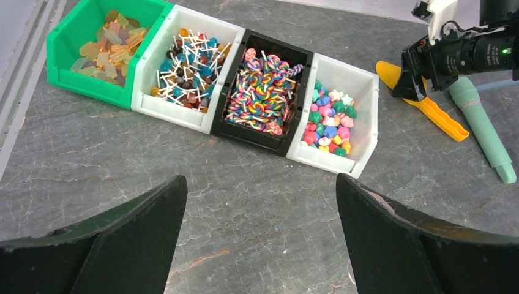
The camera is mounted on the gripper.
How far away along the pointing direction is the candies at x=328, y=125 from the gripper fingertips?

Close to 235 mm.

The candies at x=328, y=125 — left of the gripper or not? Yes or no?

No

